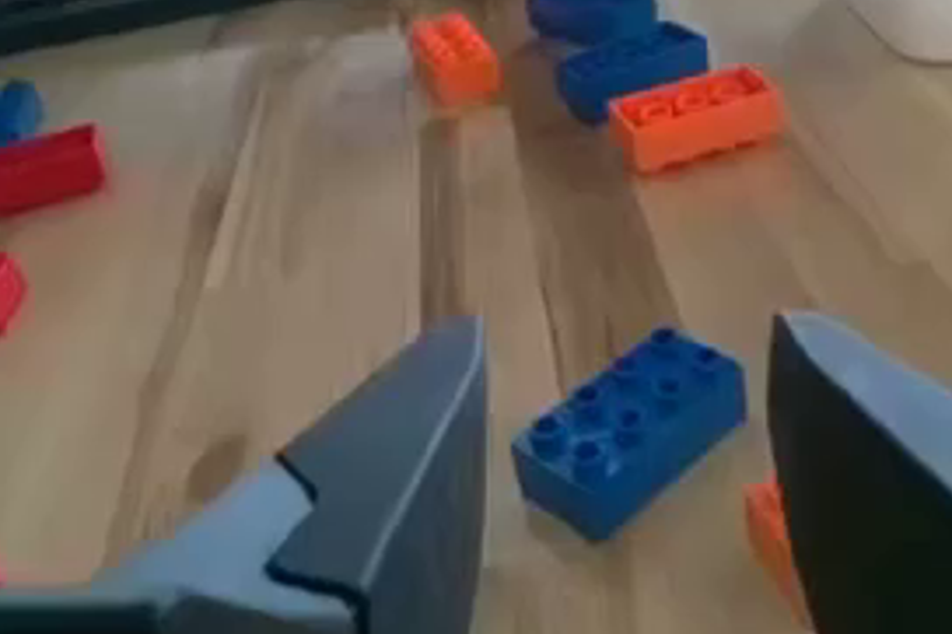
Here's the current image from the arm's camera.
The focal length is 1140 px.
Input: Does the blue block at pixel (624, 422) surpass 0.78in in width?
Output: yes
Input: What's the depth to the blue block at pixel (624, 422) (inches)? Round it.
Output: The depth is 12in.
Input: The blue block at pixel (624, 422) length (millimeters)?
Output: Looks like 69mm.
